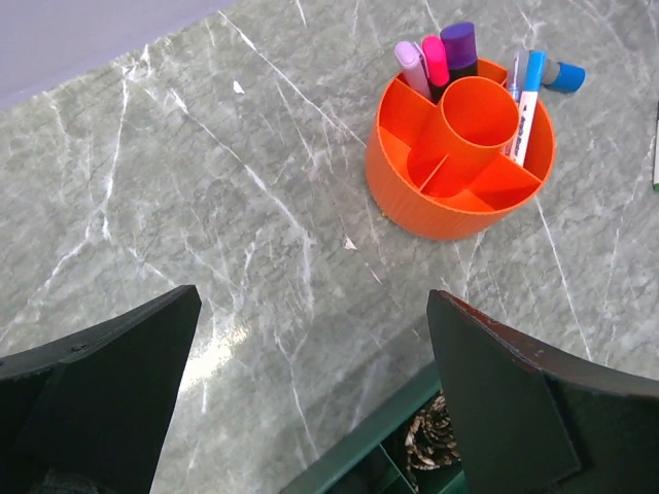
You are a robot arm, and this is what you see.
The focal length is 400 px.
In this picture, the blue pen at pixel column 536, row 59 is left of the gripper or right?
Easy: right.

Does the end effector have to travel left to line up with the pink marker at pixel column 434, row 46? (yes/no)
No

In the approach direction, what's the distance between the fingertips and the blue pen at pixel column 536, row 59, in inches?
It's 9.8 inches.

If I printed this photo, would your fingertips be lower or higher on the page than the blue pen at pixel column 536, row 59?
The fingertips are lower in the photo.

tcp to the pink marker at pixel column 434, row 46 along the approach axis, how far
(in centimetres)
23.4 centimetres in the pointing direction.

